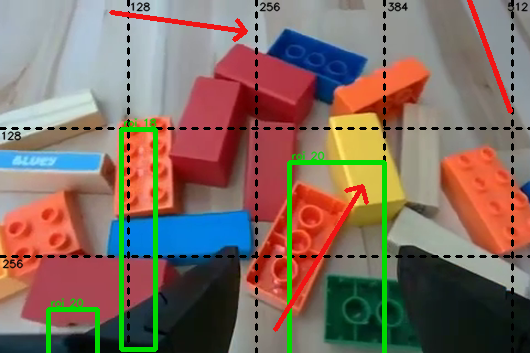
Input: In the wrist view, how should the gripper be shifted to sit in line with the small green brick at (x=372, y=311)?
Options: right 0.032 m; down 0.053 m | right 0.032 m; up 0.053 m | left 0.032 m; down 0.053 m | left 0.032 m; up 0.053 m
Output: right 0.032 m; down 0.053 m
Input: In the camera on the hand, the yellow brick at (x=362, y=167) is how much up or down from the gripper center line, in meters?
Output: up 0.006 m
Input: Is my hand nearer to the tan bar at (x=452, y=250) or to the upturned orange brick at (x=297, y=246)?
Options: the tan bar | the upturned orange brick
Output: the upturned orange brick
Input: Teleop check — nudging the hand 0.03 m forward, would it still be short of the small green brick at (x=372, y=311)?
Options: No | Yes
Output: Yes
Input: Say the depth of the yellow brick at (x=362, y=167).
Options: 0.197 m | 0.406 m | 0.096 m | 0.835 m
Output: 0.197 m
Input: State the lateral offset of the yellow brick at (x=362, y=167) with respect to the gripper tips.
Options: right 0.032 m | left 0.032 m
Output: right 0.032 m
